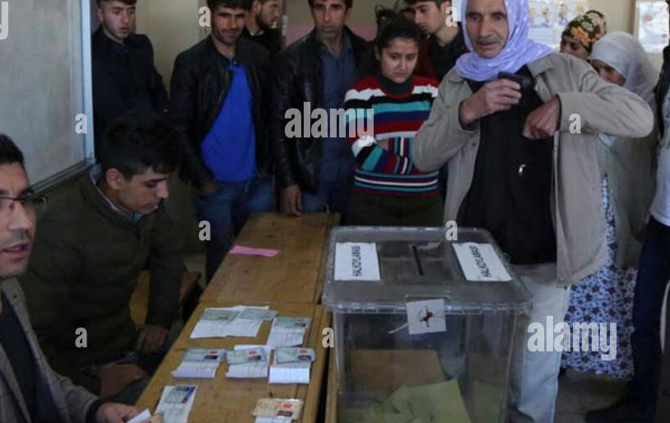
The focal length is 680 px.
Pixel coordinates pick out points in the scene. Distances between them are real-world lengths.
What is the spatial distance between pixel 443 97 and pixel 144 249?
104cm

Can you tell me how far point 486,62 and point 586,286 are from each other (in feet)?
4.99

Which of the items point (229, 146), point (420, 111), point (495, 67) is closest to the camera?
point (495, 67)

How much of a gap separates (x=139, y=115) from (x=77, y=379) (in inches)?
30.1

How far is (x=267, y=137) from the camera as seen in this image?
10.5ft

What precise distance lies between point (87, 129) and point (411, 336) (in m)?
2.00

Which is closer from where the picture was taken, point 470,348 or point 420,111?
point 470,348

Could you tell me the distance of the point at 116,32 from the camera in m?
3.15

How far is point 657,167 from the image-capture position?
2.53m

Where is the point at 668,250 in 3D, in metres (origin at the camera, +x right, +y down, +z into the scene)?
(1.17, 0.14, 2.43)

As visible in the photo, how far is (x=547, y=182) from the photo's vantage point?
188 cm

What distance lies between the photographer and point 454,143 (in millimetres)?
1889

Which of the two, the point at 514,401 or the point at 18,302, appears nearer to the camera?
the point at 18,302

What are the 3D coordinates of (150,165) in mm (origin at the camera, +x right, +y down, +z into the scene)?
(-527, -131, 1939)

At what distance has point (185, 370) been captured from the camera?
1485 mm

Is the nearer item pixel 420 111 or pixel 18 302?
pixel 18 302

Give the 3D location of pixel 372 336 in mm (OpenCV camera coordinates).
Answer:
(82, 273, 1530)

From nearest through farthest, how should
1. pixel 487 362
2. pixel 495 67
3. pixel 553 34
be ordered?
pixel 487 362 < pixel 495 67 < pixel 553 34

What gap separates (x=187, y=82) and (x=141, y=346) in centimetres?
133

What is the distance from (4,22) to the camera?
7.29 feet

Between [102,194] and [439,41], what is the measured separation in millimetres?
1806

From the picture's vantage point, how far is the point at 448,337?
1585mm

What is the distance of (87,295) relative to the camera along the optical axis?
1986mm
